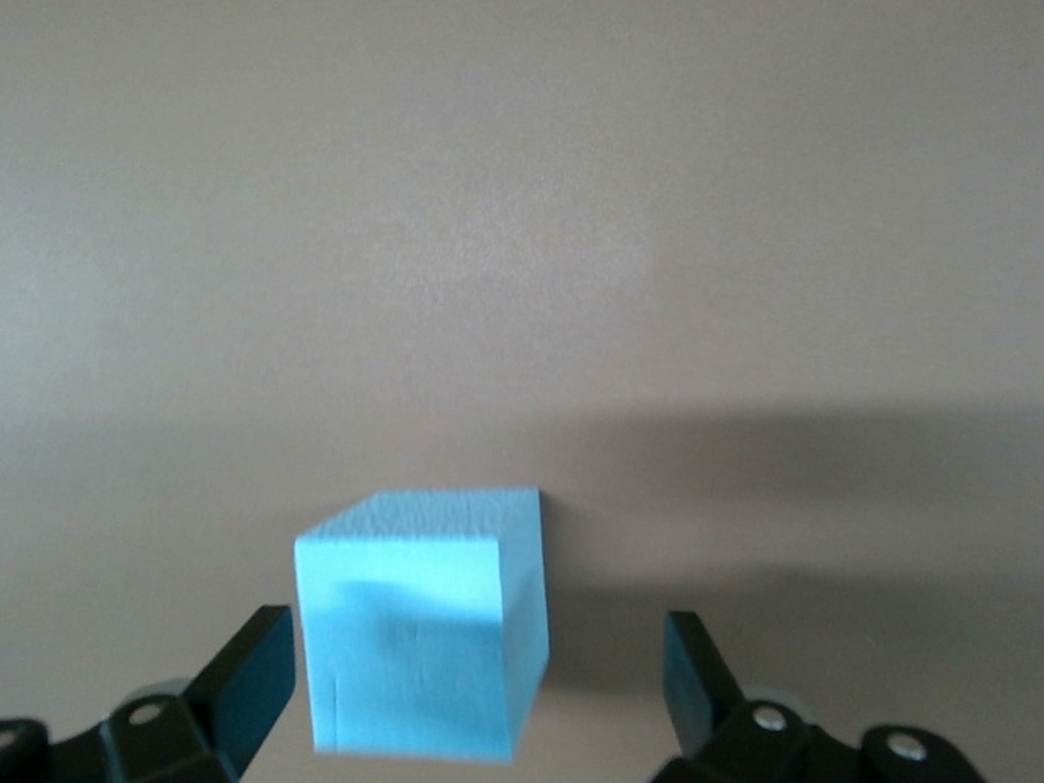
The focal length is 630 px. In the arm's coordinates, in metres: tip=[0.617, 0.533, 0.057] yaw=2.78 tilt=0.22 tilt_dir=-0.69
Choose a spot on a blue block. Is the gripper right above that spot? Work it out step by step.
Blue block: pixel (418, 583)
Spot straight below the gripper: (484, 623)
Offset right in the picture ≈ -0.015 m
Offset up in the picture ≈ 0.012 m
Picture right, in the arm's axes = (cos(yaw), sin(yaw)) = (cos(2.78), sin(2.78)) = (-0.935, 0.354)
Picture up, in the arm's axes = (-sin(yaw), cos(yaw)) = (-0.354, -0.935)
Move = offset right × picture right + offset up × picture up = -0.015 × (-0.935, 0.354) + 0.012 × (-0.354, -0.935) = (0.010, -0.017) m
Goal = tip + move = (0.617, 0.533) + (0.010, -0.017) = (0.627, 0.516) m
Length of the move = √(0.010² + (-0.017)²) = 0.01972 m
Lined up (within 0.02 m)? 0.01972 < 0.02, so yes
